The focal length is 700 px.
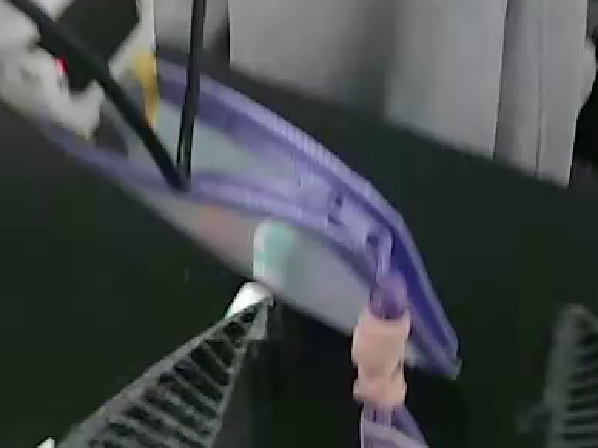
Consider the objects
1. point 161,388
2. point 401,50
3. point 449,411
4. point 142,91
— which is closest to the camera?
point 161,388

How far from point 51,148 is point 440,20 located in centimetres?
30.1

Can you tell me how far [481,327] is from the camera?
37.9cm

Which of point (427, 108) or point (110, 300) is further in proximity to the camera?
point (427, 108)

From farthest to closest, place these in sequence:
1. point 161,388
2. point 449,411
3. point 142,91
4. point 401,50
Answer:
point 401,50 > point 449,411 > point 142,91 > point 161,388

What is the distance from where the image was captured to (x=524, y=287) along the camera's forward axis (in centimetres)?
40.2

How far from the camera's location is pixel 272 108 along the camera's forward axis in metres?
0.522

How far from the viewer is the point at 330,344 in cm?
37.0

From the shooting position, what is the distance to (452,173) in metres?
0.474

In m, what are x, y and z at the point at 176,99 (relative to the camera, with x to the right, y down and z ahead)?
(-0.041, -0.042, 0.238)

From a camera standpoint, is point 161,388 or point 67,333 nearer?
point 161,388

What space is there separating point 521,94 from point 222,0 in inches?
10.99

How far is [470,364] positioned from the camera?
1.188ft

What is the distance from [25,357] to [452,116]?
36.1 cm

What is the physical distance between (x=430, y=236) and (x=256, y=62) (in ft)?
0.947

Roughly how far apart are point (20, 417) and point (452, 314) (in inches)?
8.74

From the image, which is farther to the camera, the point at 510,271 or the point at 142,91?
the point at 510,271

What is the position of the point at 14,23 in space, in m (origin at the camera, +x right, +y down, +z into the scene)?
(-0.073, -0.052, 0.183)

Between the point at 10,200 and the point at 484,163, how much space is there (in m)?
0.310

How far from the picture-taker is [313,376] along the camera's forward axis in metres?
0.356

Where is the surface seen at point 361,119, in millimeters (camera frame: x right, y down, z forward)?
(46, -78, 515)

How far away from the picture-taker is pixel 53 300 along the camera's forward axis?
38.5cm

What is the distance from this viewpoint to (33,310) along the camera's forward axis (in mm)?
380
